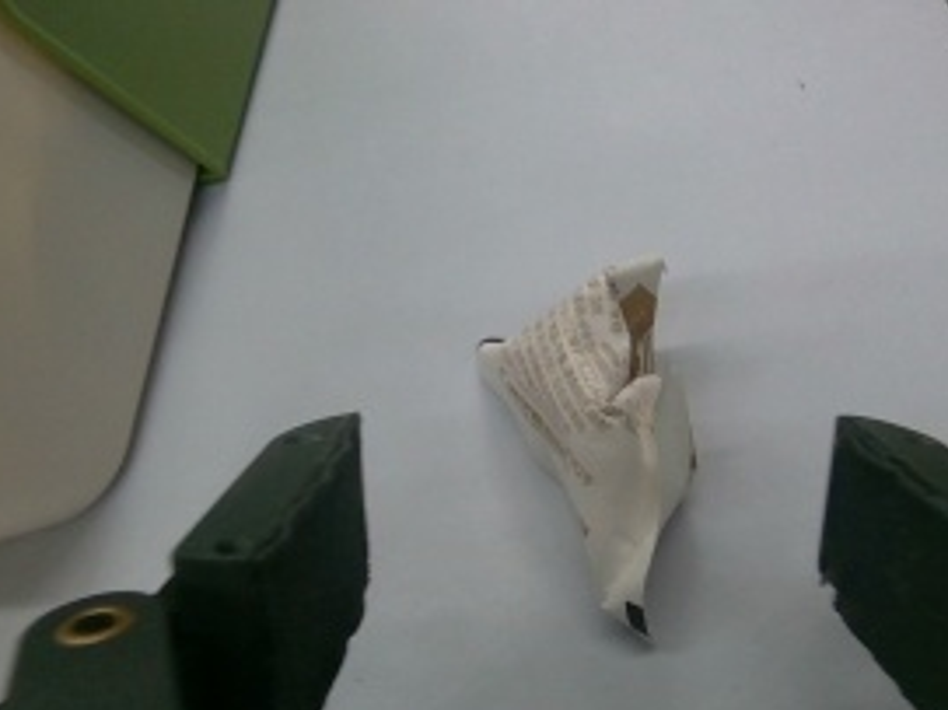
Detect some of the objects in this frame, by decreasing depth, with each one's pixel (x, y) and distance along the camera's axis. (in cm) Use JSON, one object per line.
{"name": "green plastic lid", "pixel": [180, 68], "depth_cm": 17.8}
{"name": "crumpled paper", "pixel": [585, 386], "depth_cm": 11.4}

